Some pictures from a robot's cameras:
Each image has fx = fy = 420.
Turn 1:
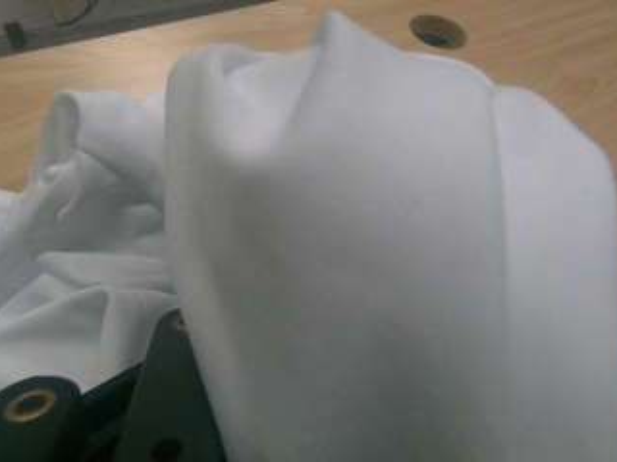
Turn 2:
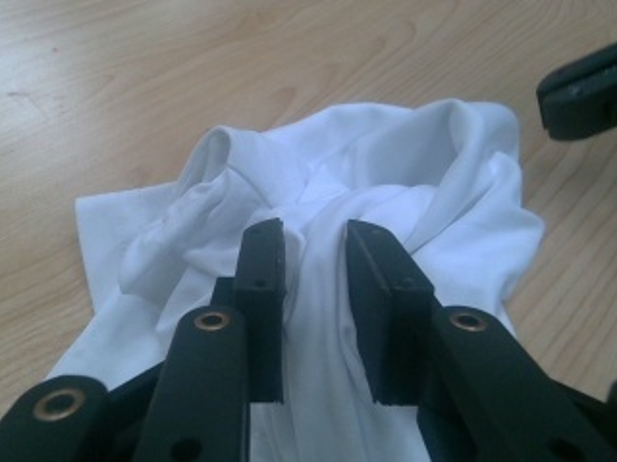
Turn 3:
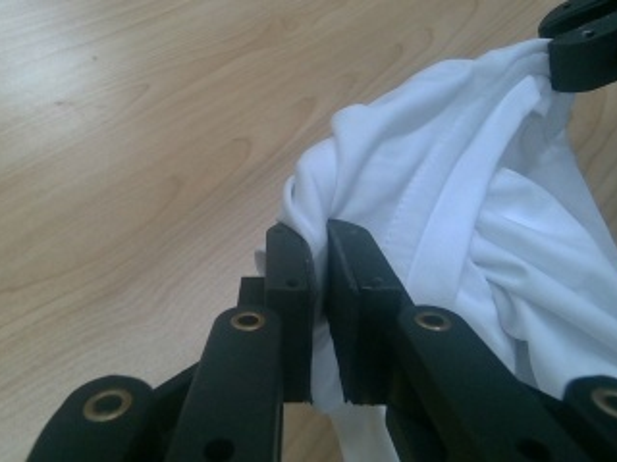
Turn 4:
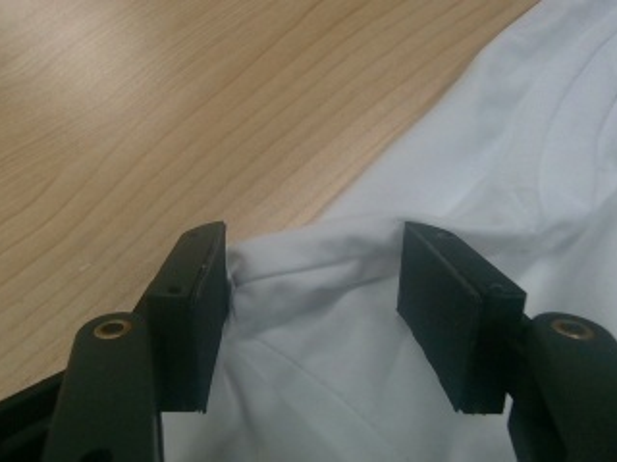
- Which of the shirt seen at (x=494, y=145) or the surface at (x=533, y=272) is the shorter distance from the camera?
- the surface at (x=533, y=272)
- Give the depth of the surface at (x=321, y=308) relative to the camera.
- roughly 9.8 centimeters
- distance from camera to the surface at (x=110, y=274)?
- roughly 11.7 centimeters
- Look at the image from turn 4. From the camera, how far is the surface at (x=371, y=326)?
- roughly 9.6 centimeters
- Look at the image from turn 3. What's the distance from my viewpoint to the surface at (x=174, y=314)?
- roughly 16.2 centimeters
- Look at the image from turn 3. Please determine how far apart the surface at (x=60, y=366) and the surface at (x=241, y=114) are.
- roughly 14.6 centimeters
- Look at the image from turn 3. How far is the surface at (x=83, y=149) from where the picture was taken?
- roughly 19.4 centimeters
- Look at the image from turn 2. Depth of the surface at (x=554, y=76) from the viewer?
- roughly 18.4 centimeters
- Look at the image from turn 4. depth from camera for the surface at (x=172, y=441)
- roughly 8.4 centimeters
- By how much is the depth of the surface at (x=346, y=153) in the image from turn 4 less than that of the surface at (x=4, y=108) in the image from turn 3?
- 6.2 centimeters
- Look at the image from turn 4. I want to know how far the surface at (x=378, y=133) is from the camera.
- roughly 13.9 centimeters
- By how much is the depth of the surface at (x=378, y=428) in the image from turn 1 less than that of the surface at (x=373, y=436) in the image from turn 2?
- 2.9 centimeters
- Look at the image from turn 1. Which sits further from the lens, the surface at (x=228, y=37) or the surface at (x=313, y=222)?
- the surface at (x=228, y=37)
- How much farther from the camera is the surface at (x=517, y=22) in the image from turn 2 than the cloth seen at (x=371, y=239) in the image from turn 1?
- 25.1 centimeters
